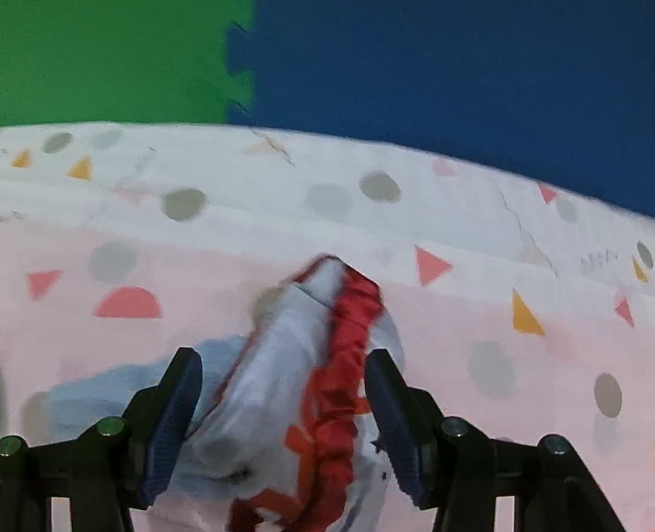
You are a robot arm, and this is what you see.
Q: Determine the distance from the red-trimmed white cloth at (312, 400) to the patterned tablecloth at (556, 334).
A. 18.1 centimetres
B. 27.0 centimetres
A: A.
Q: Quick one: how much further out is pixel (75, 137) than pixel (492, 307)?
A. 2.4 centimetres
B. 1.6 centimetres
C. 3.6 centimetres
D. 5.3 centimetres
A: D.
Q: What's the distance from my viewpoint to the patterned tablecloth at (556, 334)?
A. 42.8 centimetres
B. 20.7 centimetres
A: B.
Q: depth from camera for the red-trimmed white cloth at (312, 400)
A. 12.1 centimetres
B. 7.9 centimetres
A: A.
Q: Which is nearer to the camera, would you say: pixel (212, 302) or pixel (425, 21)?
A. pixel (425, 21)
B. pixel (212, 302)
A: B.
